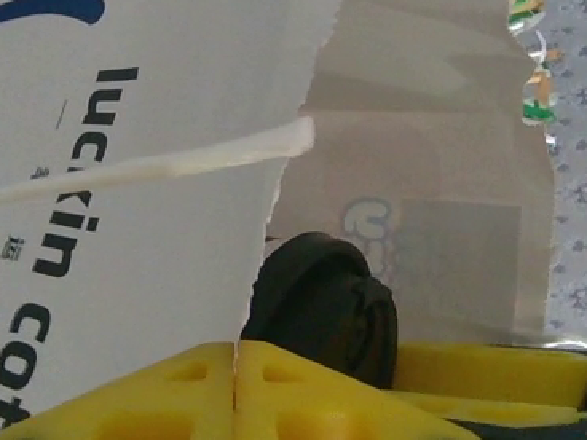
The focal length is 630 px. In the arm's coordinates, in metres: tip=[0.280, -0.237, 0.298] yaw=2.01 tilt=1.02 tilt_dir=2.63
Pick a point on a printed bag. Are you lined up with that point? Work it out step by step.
Printed bag: pixel (24, 190)
Where the gripper would land if lowered straight down: (80, 345)
Error right in the picture ≈ 0.002 m
Error up in the picture ≈ 0.029 m
Picture right, in the arm's axes = (cos(yaw), sin(yaw)) = (cos(2.01), sin(2.01)) = (-0.425, 0.905)
Picture up, in the arm's axes = (-sin(yaw), cos(yaw)) = (-0.905, -0.425)
Move = error right × picture right + error up × picture up = 0.002 × (-0.425, 0.905) + 0.029 × (-0.905, -0.425) = (-0.027, -0.011) m
Goal = tip + move = (0.280, -0.237) + (-0.027, -0.011) = (0.253, -0.248) m
Length of the move = √((-0.027)² + (-0.011)²) = 0.029 m
Lined up (within 0.02 m)? 0.029 ≥ 0.02, so no
